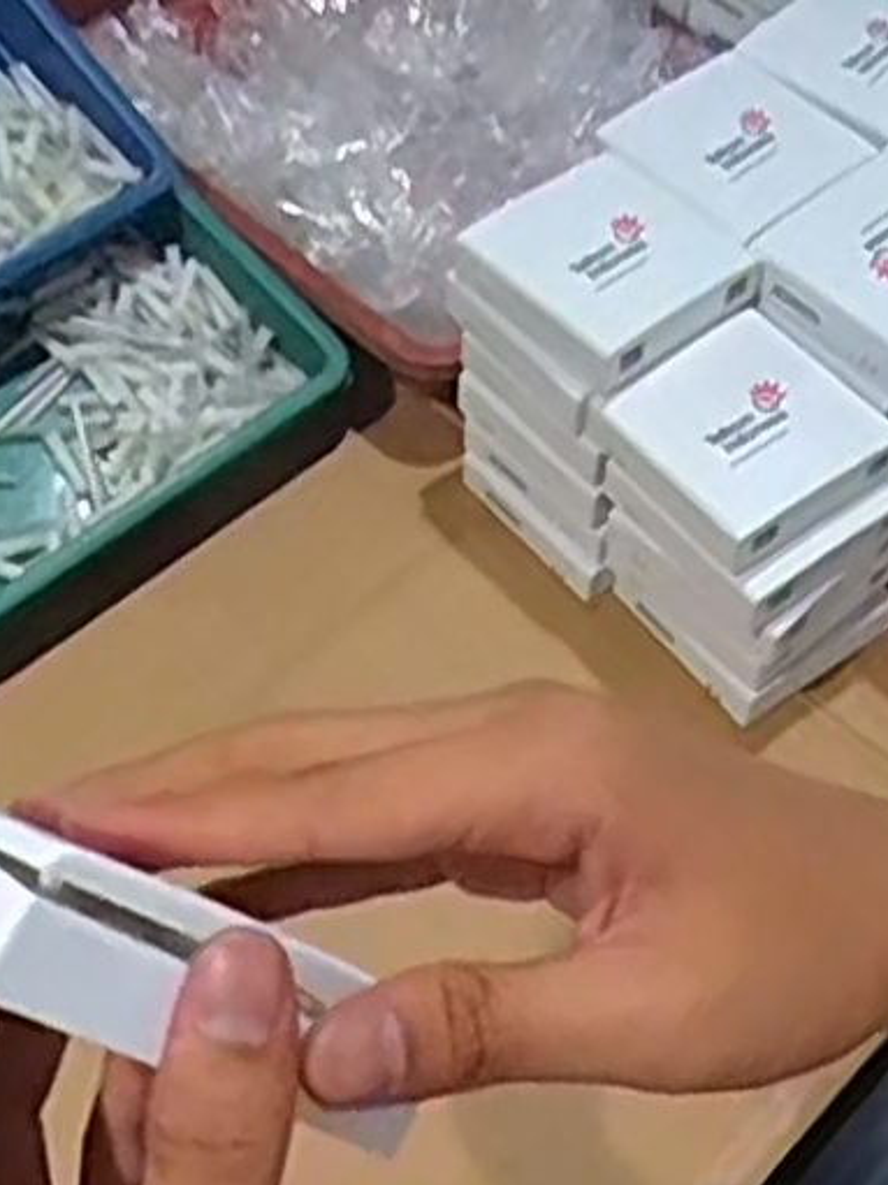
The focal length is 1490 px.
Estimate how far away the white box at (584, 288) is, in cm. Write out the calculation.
Edges: (464, 329), (672, 195)
Real size ≈ 9.5 cm
Size in pixels = √((672 - 464)² + (329 - 195)²) = 247 px
Depth = focal length · real size / size in pixels = 1490 · 9.5 / 247 = 57.3 cm
